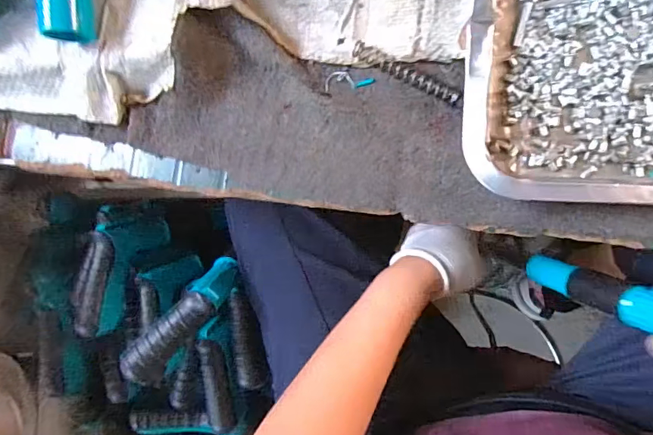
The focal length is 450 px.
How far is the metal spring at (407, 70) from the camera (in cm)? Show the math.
Edge pixels: (353, 50), (462, 100)
Real span ≈ 7.9 cm
Apparent span = √((462 − 353)² + (100 − 50)²) = 120 px
Depth = focal length × real span ÷ apparent span = 450 × 7.9 ÷ 120 = 29.6 cm
